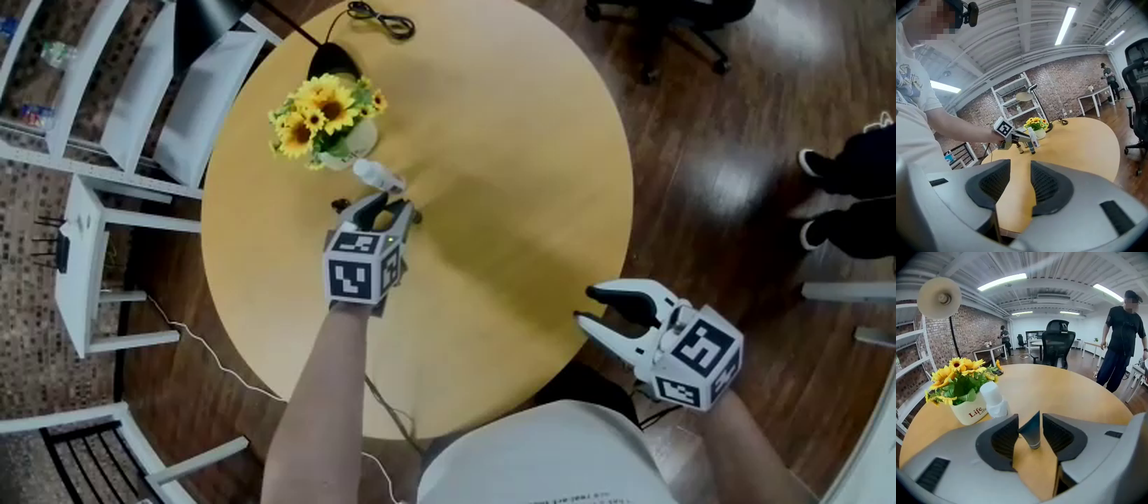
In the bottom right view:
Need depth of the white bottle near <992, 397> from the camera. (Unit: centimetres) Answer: 11.1 centimetres, roughly.
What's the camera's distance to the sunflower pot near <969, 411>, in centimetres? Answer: The sunflower pot near <969, 411> sits about 18.0 centimetres away.
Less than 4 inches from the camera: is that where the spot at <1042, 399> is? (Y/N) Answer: N
